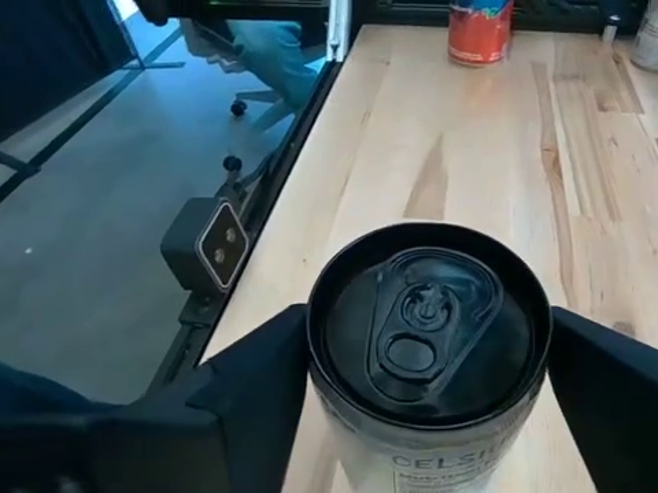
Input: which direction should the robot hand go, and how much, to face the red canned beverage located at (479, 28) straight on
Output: 3.0 inches to the right, 4.2 inches up.
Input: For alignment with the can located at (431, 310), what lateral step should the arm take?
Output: 0.1 inches to the left.
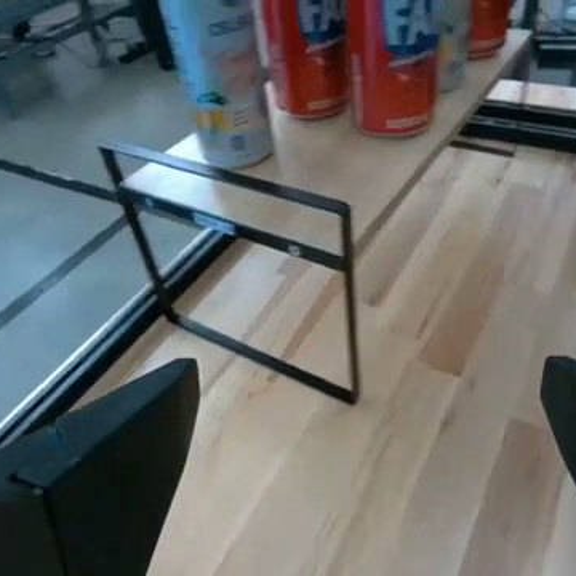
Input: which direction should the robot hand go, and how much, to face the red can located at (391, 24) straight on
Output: 1.2 inches to the right, 4.1 inches up.
